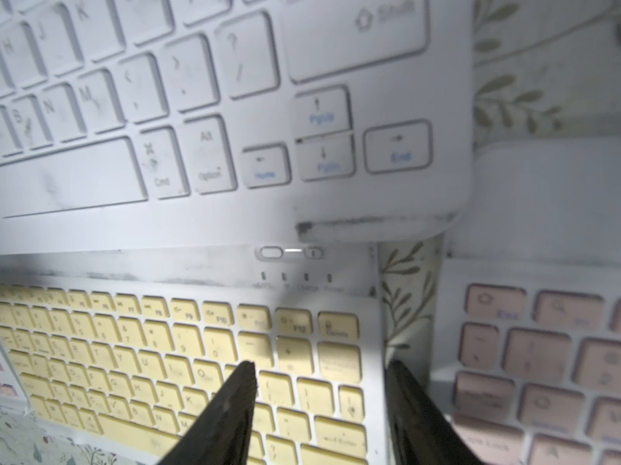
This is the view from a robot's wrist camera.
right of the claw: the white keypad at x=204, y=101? No
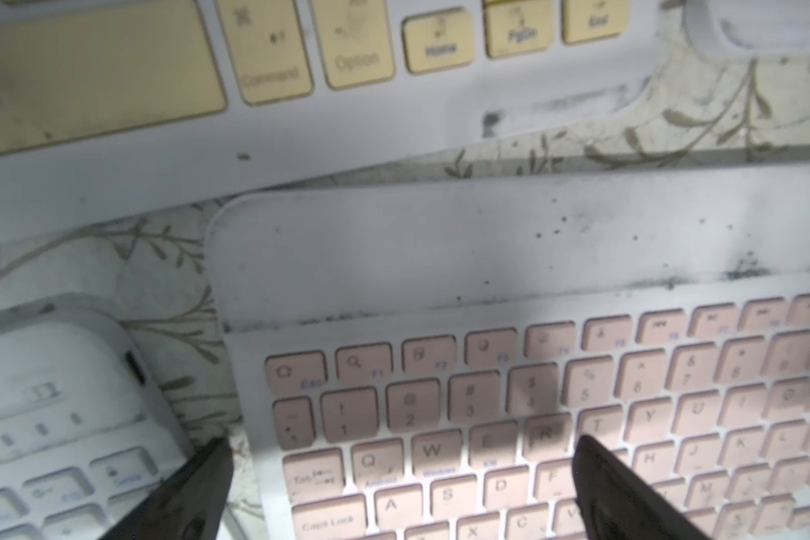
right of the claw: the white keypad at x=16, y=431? No
